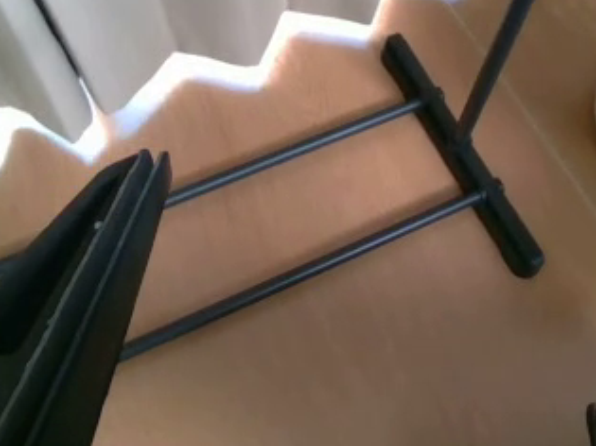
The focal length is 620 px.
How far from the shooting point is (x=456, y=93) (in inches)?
35.17

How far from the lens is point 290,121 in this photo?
34.70 inches

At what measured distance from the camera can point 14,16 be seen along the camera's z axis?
0.64 m

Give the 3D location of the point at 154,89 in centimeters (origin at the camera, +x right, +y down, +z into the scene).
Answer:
(-20.6, -19.4, 90.1)

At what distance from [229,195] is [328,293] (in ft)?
0.62

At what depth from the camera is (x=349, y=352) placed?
746 millimetres

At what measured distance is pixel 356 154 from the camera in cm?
85.8

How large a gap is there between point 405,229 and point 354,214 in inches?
2.81

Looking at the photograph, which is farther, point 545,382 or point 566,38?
point 566,38

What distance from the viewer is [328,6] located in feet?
2.89

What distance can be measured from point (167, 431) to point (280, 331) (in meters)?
0.17

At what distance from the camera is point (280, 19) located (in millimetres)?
930

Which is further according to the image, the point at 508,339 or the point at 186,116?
the point at 186,116

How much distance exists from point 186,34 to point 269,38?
0.381 ft

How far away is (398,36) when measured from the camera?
895 millimetres

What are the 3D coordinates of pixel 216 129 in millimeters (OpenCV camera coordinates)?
(-113, -134, 877)

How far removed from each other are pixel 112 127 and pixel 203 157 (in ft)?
0.45

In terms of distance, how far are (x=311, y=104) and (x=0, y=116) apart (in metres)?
0.41

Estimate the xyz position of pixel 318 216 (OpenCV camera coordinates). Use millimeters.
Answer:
(28, -11, 819)

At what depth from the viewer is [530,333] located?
2.457ft
